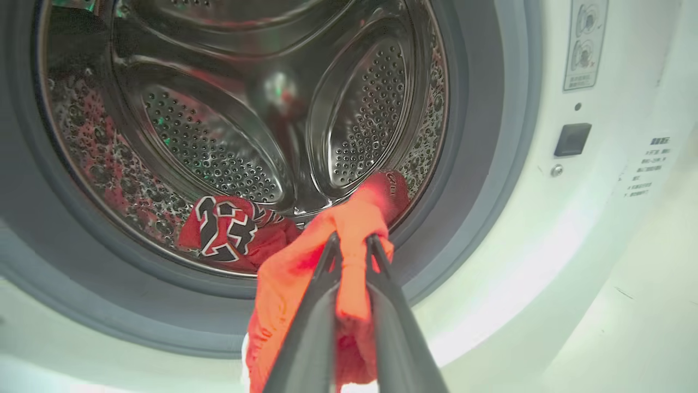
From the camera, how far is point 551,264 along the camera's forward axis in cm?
20.2

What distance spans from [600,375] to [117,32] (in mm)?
922

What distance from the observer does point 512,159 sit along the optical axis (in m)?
0.16

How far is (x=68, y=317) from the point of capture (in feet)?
0.49

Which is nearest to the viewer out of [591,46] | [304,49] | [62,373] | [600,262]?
[591,46]

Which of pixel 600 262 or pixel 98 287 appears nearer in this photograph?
pixel 98 287

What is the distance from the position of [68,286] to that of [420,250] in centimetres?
22.3

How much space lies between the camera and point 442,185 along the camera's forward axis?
19.2 cm

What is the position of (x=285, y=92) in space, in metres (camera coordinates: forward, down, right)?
(0.428, -0.163, -0.101)

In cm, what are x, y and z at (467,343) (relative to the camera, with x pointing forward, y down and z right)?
(23.2, 13.1, 10.4)

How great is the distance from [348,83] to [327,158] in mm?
132

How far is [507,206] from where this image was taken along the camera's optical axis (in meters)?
0.18

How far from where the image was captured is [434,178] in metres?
0.20

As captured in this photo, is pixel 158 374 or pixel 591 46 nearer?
pixel 591 46

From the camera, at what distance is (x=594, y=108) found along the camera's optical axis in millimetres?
153

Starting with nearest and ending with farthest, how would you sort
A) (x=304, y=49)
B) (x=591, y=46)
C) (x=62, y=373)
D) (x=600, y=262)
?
(x=591, y=46)
(x=62, y=373)
(x=600, y=262)
(x=304, y=49)

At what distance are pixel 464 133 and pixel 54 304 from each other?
26.4cm

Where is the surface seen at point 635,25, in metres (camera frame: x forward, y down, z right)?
(0.127, -0.088, 0.150)

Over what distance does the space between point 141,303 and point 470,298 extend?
0.24 metres

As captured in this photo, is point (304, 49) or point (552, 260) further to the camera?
point (304, 49)

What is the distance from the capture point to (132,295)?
17.2 centimetres

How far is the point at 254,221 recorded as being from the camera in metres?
0.26

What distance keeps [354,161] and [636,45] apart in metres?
0.38
